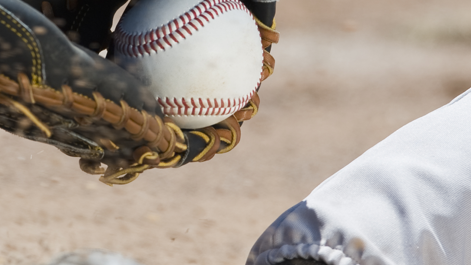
Question: How far from the camera would you say the baseball at (191, 51) is? Use mm. Reply in plain English.
Answer: I'd estimate 1019mm.

Question: Q: distance between pixel (451, 219) and the baseball at (191, 51)? Use mm. Reply in plain English.
Answer: Somewhere around 167mm.

Question: Work out how far pixel (53, 84) is from the camera's viewpoint. Use mm. Reply in plain English.
Answer: I'd estimate 964mm.

Question: i need the depth for pixel (198, 54)
Use mm. Reply in plain English.
Answer: I'd say 1020mm.

Question: What's the range from the camera to pixel (451, 219)? Use mm. Reply in plain English.
Answer: Roughly 951mm from the viewpoint.

Question: Using depth, how far is pixel (198, 54) from pixel (53, 84)? Use mm. Reply in plain English.
Answer: 96mm or so.

Question: Say the depth of pixel (420, 264). Use mm. Reply in plain English.
Answer: 947mm from the camera.

